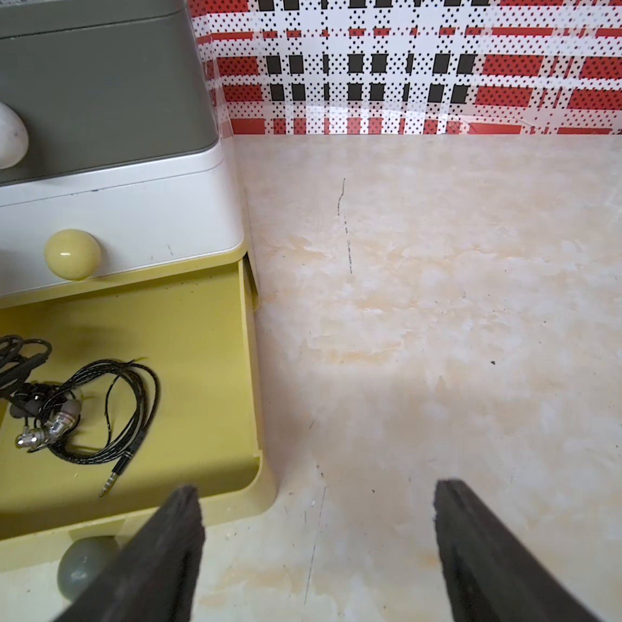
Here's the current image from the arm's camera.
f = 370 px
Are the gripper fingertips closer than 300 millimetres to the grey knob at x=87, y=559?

Yes.

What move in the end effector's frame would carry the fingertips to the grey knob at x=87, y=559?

118 millimetres left, 105 millimetres down, 49 millimetres forward.

